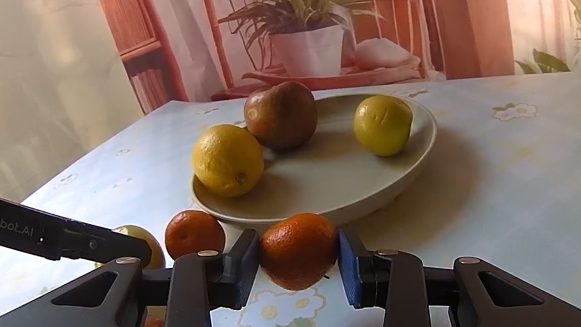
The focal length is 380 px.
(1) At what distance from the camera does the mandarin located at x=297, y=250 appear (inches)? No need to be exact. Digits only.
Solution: 5
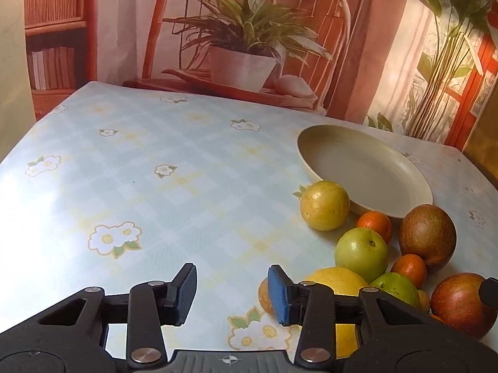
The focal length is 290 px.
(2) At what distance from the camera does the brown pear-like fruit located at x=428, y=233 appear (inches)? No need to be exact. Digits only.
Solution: 8
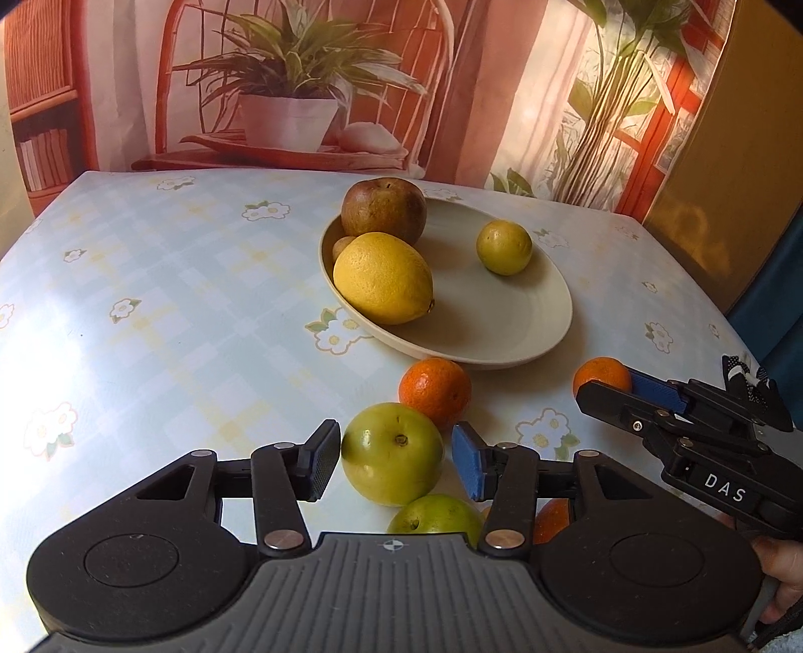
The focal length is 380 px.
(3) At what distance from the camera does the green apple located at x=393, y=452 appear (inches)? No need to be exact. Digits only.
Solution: 6
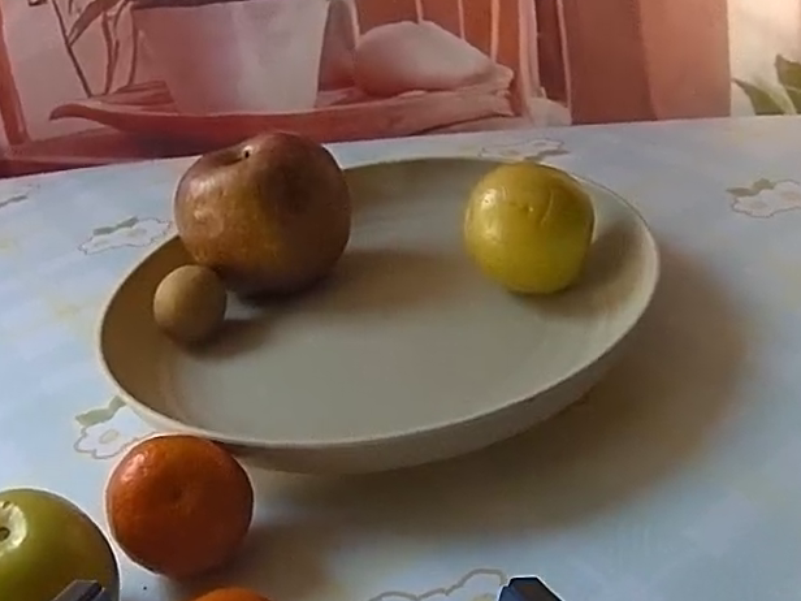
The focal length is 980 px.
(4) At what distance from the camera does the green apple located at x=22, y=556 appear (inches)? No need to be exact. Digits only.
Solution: 9
